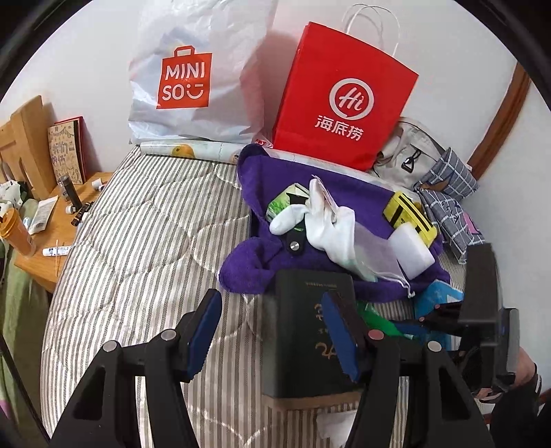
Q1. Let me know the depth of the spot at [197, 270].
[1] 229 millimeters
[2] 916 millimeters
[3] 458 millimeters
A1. 1

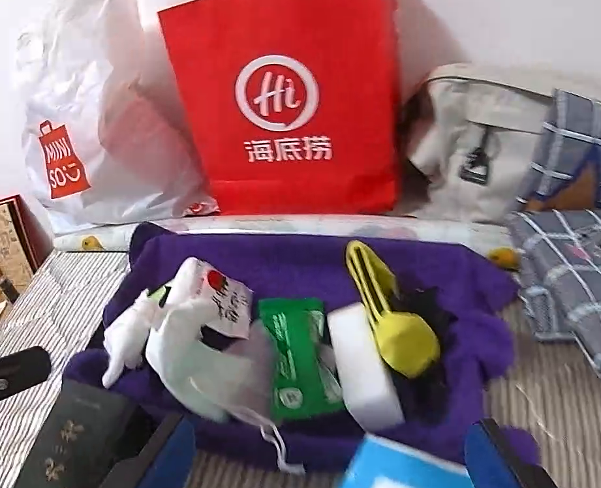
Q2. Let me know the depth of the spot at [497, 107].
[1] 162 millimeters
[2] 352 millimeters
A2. 2

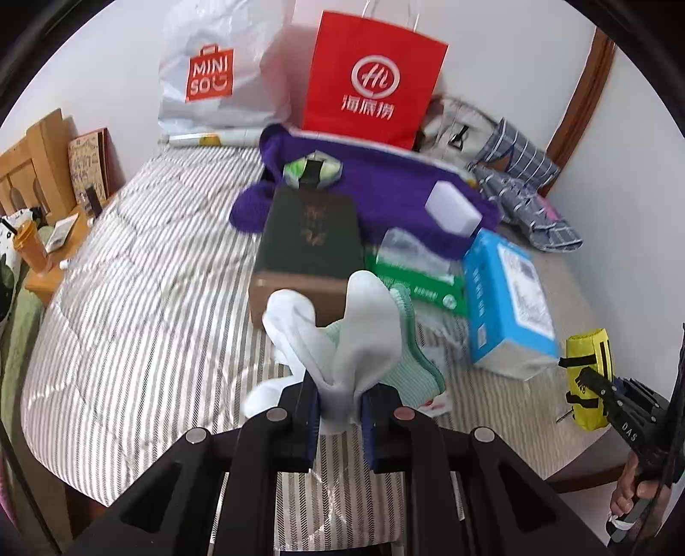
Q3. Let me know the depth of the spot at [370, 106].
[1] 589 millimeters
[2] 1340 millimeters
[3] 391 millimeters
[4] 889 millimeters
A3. 3

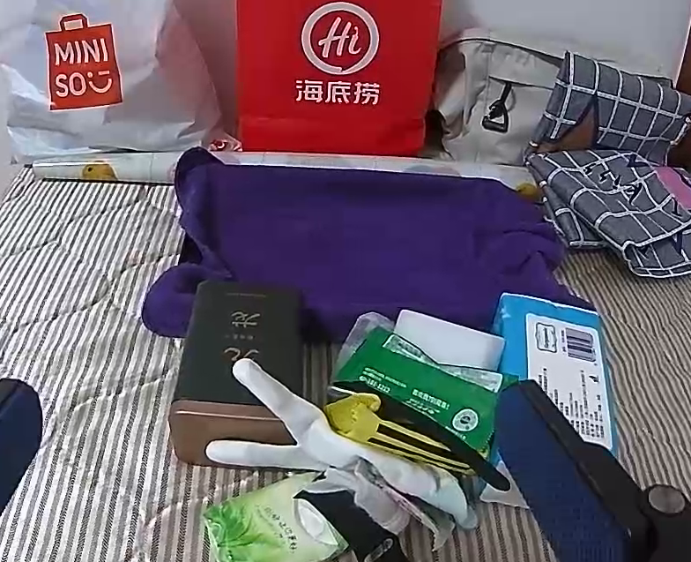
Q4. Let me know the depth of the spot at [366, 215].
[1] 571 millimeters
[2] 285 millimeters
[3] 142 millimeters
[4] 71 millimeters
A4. 1

